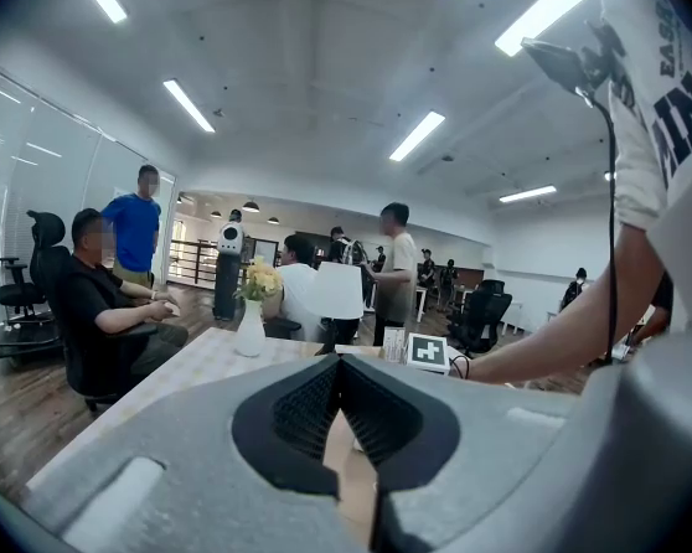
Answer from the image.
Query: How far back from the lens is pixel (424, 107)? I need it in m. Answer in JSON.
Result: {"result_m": 2.12}
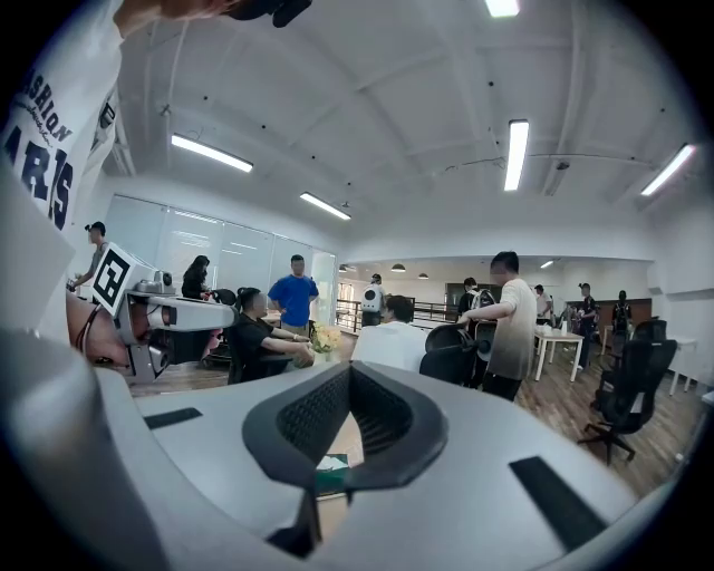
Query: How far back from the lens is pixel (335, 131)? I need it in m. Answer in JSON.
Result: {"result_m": 2.18}
